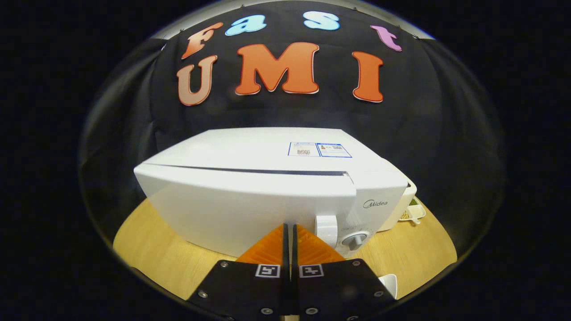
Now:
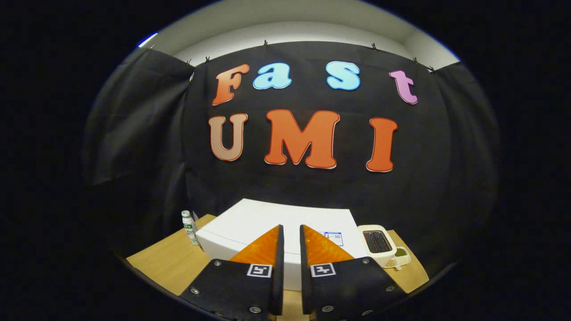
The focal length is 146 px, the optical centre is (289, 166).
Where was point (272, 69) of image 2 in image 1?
[246, 20]
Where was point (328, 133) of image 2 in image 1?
[307, 59]
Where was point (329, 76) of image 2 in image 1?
[306, 20]
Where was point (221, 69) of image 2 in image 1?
[194, 32]
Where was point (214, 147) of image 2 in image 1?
[182, 95]
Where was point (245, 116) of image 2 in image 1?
[214, 57]
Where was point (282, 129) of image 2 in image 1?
[254, 60]
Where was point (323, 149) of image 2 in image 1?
[302, 74]
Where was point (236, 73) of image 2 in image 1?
[208, 30]
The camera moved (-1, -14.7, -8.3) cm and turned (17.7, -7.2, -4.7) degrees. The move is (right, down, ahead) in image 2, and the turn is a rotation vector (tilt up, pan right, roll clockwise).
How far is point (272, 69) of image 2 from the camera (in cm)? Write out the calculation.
Match in image 1: (246, 20)
Lens distortion: too large to triangulate
Depth by eye ≈ 63.3 cm
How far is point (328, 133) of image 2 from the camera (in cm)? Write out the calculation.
Match in image 1: (307, 59)
Lens distortion: too large to triangulate
Depth by eye ≈ 61.6 cm
